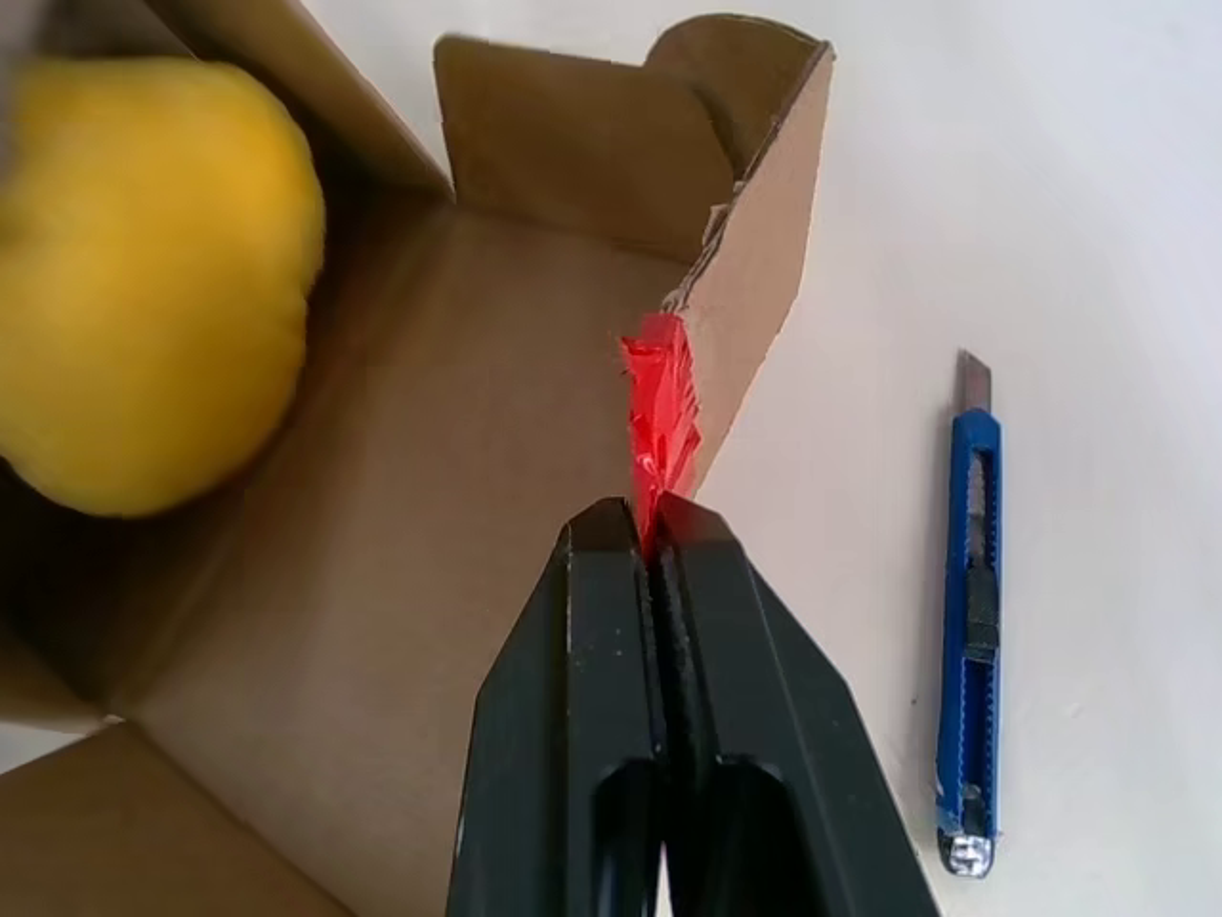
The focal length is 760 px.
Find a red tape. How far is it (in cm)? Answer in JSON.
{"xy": [659, 377], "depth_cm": 8.3}
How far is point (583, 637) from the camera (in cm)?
6.5
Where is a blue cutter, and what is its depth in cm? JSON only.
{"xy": [969, 726], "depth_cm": 17.7}
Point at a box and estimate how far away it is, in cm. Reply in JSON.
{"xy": [291, 635], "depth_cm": 17.9}
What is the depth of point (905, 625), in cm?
19.2
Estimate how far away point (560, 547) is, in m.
0.077
